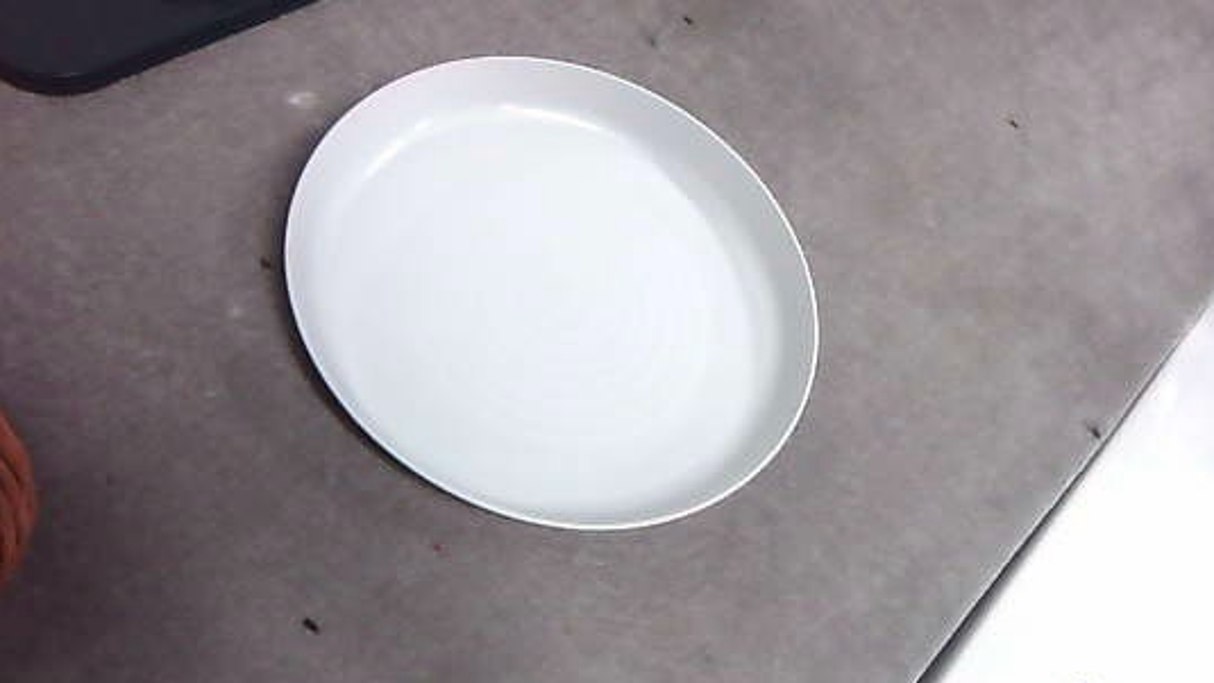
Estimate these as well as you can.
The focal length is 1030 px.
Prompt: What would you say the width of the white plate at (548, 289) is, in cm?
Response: 18.8

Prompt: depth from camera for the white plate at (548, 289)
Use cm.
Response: 36.9

